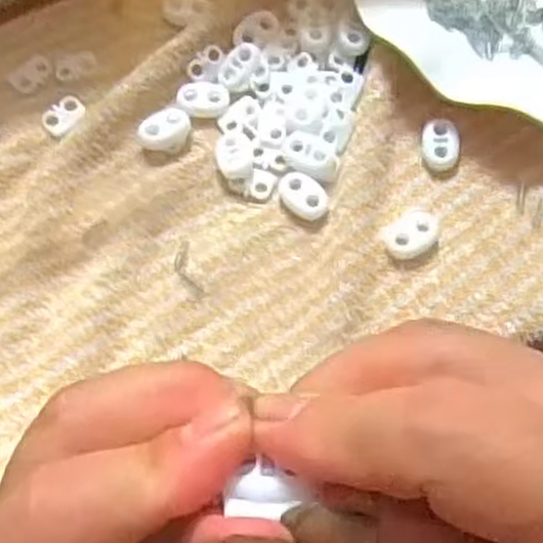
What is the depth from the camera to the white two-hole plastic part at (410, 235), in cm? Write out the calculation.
Edge pixels: (382, 235), (439, 235)
Actual size parallel to the image plane ≈ 2.3 cm
Size in the image = 439 - 382 = 57 px
Focal length ≈ 790 px
Distance = focal length · actual size / size in the image = 790 · 2.3 / 57 = 31.9 cm
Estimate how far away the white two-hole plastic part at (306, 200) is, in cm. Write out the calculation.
Edge pixels: (278, 197), (329, 197)
Actual size parallel to the image plane ≈ 2.0 cm
Size in the image = 329 - 278 = 51 px
Distance = focal length · actual size / size in the image = 790 · 2.0 / 51 = 31.0 cm
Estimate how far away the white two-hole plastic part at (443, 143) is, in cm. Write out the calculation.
Edge pixels: (440, 119), (440, 174)
Actual size parallel to the image plane ≈ 2.3 cm
Size in the image = 174 - 119 = 55 px
Distance = focal length · actual size / size in the image = 790 · 2.3 / 55 = 33.0 cm
